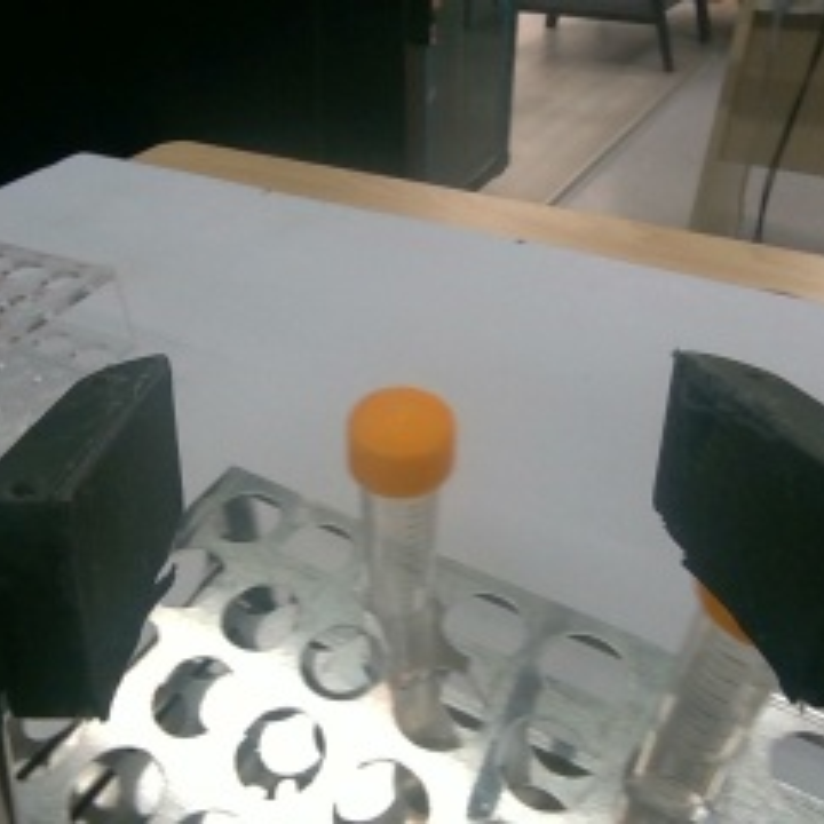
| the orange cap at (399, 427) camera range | 0.140 m |
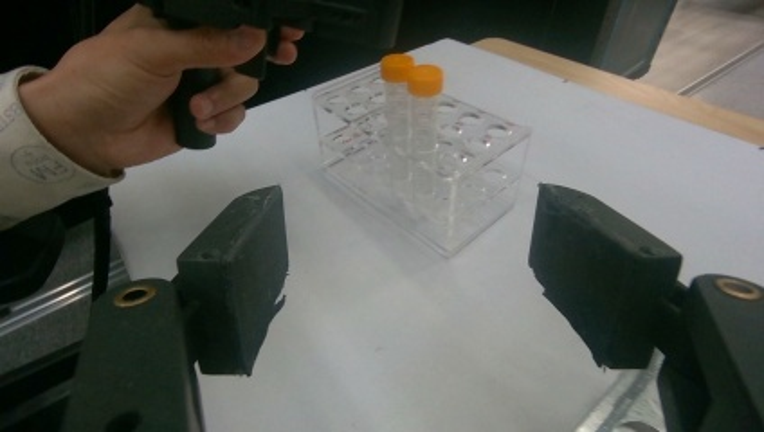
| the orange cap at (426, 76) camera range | 0.221 m |
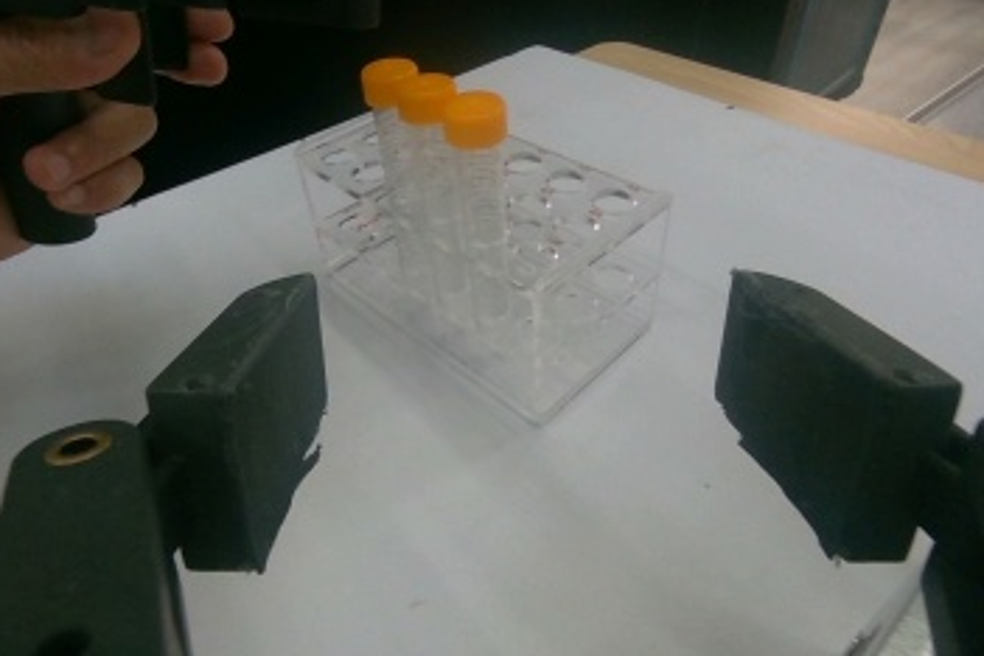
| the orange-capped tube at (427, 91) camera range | 0.205 m |
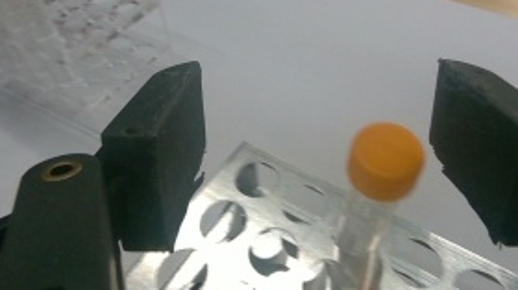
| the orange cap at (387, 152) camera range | 0.112 m |
